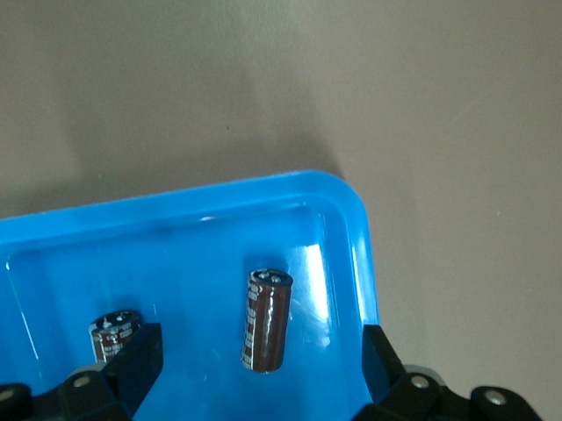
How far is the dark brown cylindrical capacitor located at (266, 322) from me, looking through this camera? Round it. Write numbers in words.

Twenty-one centimetres.

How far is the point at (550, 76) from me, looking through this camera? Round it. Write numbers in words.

Twenty-two centimetres.

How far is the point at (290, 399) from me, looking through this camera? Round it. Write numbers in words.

Twenty-six centimetres.

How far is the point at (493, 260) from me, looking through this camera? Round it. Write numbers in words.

Twenty-four centimetres.

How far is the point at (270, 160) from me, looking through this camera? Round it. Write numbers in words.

Twenty-three centimetres.

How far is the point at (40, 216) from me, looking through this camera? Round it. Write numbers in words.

Nineteen centimetres.

